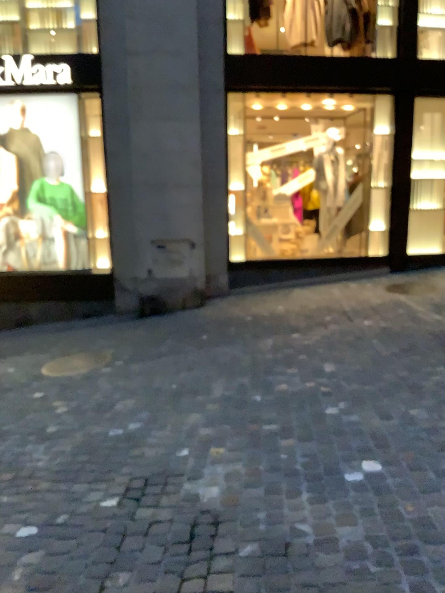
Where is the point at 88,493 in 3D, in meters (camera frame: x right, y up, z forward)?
(-0.68, -1.04, 2.58)

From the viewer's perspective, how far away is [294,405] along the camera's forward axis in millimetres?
3426

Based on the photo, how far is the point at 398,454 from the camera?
102 inches

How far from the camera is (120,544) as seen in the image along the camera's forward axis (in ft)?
7.06

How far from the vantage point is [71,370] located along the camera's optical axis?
4961mm

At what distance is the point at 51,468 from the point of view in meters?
2.91

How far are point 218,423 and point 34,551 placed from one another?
1374 millimetres

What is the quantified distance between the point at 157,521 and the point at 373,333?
3174mm

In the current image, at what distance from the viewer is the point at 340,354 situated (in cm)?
439

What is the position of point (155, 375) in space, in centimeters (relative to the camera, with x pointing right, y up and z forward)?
(-59, -76, 447)

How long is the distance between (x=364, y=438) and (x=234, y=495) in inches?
33.7

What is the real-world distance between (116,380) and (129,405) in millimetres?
727

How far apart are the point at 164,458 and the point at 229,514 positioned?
70 cm

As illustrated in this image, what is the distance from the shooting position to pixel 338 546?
1.97 m

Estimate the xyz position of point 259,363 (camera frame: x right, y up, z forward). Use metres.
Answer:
(0.34, -0.65, 4.45)

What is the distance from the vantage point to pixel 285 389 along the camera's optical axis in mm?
3758

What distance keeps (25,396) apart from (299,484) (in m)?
2.79

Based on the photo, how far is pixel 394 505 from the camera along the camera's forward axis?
2.18 m
